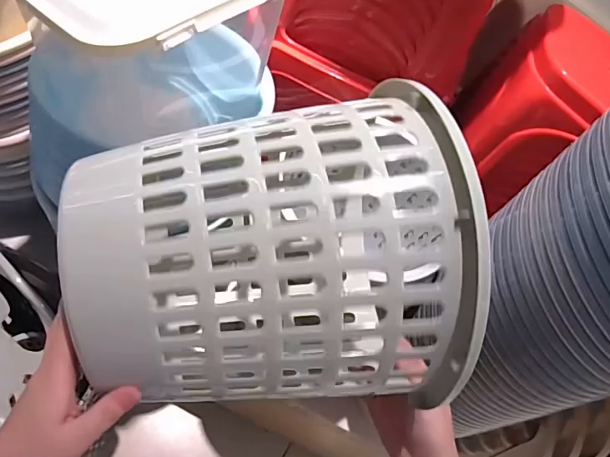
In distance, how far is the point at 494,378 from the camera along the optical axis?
594 mm

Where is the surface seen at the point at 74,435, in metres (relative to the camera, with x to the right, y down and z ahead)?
(-0.145, 0.126, 0.282)

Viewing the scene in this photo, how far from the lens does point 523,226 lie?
19.70 inches

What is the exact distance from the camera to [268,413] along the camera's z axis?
1.344m

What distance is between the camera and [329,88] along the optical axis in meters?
0.792

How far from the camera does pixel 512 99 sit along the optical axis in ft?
2.291

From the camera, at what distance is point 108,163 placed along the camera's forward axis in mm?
307

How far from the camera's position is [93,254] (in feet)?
0.907

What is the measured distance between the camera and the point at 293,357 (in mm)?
297

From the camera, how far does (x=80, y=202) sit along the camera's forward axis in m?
0.284
